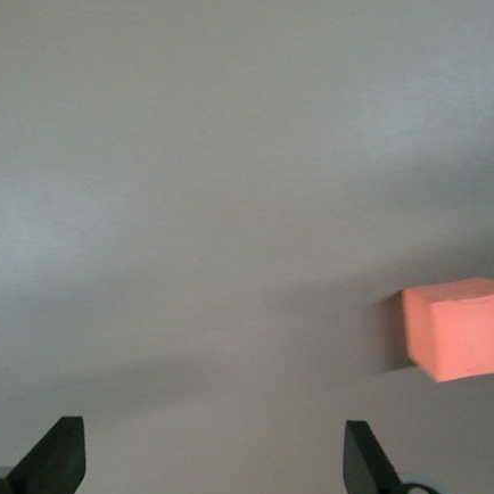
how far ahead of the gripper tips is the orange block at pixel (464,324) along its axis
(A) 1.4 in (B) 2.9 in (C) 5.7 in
(C)
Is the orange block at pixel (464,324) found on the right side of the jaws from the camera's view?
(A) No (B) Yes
(B)
